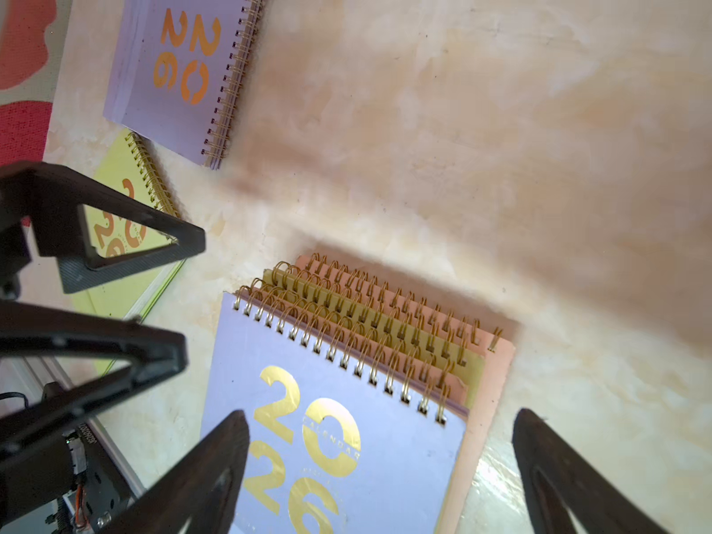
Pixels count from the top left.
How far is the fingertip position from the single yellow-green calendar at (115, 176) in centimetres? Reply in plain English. The single yellow-green calendar at (115, 176) sits 37.5 centimeters from the gripper's fingertips.
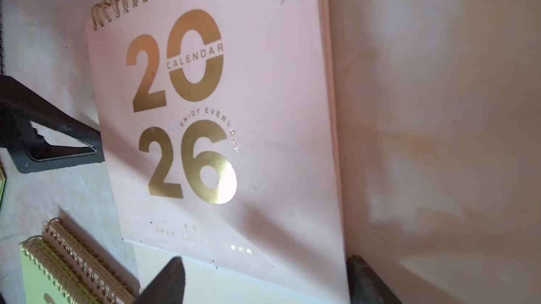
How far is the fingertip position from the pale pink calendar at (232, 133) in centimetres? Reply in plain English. The pale pink calendar at (232, 133) sits 5.4 centimeters from the gripper's fingertips.
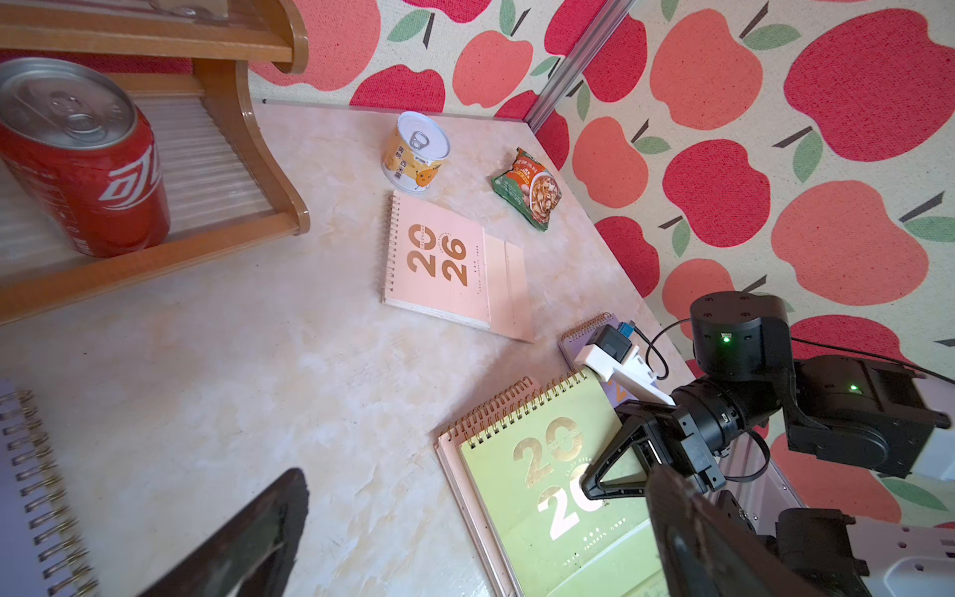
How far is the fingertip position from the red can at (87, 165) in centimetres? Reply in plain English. The red can at (87, 165) sits 24.8 centimeters from the gripper's fingertips.
